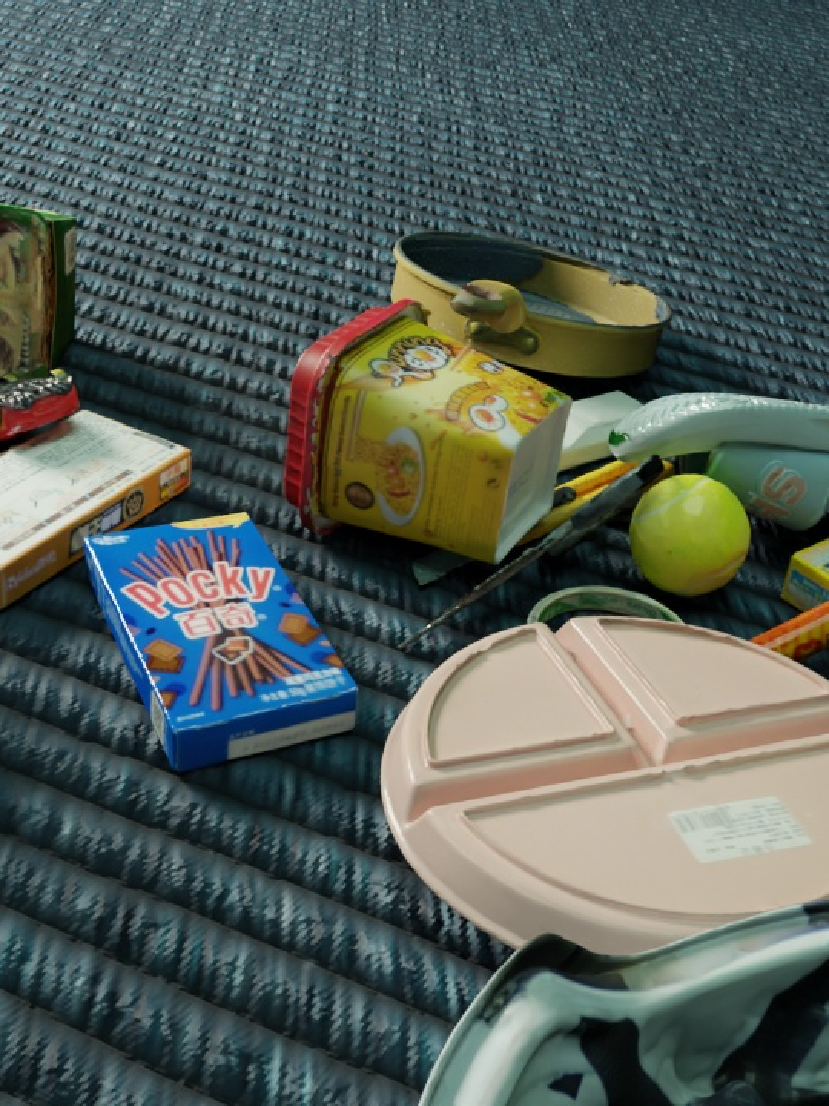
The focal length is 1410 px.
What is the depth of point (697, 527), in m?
0.727
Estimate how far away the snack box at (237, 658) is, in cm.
66.8
